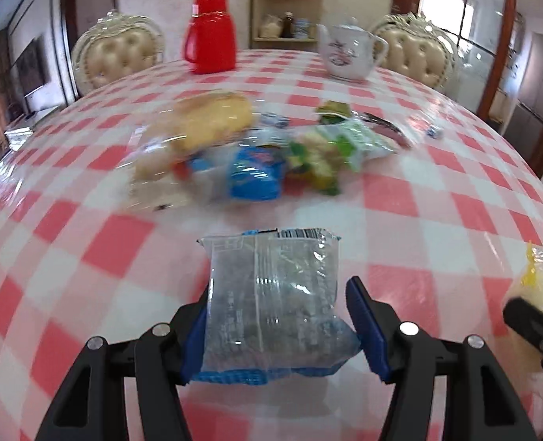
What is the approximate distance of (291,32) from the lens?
1.037 metres

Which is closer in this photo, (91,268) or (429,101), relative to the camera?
(91,268)

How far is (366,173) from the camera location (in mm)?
233

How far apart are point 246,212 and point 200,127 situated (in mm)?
79

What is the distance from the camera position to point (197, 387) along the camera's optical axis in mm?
104

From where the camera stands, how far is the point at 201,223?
184 mm

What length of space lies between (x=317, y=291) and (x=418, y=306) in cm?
9.6

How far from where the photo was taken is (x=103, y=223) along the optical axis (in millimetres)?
182

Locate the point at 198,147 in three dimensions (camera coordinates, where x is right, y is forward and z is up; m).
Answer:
(-0.058, 0.181, 0.058)

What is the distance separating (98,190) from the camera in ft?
0.698

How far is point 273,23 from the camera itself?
0.976 meters

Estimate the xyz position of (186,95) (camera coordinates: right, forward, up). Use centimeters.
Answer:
(-16.7, 40.5, 23.9)

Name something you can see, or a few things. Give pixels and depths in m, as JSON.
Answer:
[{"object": "red plastic thermos jug", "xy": [210, 35], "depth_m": 0.461}, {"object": "white ceramic teapot", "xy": [350, 55], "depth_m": 0.437}, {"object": "red-and-white checked tablecloth", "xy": [405, 199], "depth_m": 0.207}]

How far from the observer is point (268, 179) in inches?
6.63

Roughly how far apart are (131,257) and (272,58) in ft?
2.500

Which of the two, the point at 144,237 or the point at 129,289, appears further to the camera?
the point at 144,237

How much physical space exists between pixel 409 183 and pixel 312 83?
350mm

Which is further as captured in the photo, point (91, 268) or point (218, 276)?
point (91, 268)
